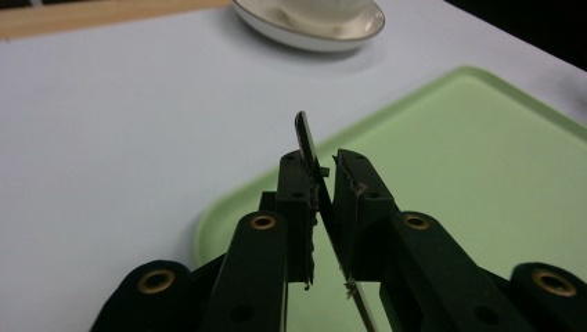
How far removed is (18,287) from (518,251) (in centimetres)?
28.7

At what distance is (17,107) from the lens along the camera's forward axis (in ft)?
0.671

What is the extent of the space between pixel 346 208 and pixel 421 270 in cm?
3.0

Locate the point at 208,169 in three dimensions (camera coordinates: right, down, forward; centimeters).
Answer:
(-5.7, 0.2, 20.1)

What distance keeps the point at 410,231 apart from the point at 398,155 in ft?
0.600

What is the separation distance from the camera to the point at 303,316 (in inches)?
5.91

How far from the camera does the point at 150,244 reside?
0.529 feet

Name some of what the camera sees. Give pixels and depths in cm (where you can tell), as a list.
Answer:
- dark handle (305,136)
- tray (483,151): 26.8 cm

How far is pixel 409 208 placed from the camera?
209 mm

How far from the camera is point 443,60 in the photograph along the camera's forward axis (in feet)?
1.245

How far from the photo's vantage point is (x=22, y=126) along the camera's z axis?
7.69 inches

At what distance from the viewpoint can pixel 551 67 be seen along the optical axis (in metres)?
0.433

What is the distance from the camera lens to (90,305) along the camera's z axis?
0.453ft

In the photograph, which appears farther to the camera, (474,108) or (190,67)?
(474,108)

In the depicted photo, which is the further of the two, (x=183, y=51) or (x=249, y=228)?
(x=183, y=51)

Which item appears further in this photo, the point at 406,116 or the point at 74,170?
the point at 406,116

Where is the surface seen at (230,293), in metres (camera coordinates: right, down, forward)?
(-0.011, 0.022, 0.053)

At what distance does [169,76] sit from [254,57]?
0.086 m
